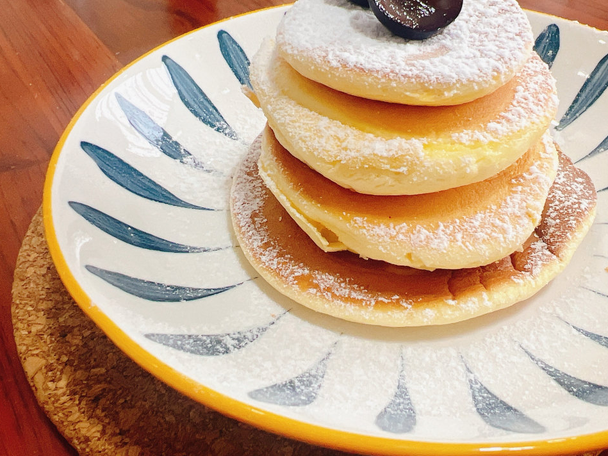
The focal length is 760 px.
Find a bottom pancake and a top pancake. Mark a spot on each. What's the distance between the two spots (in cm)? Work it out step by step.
Bottom pancake: pixel (403, 284), depth ≈ 21.2 cm
Top pancake: pixel (402, 61), depth ≈ 19.5 cm
Gap across the image ≈ 6.0 cm
Depth gap = 21.2 − 19.5 = 1.7 cm
Distance = √(gap across the image² + depth gap²) = √(6.0² + 1.7²) = 6.2 cm
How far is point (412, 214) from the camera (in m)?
0.207
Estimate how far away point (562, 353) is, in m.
0.198
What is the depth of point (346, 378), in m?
0.189
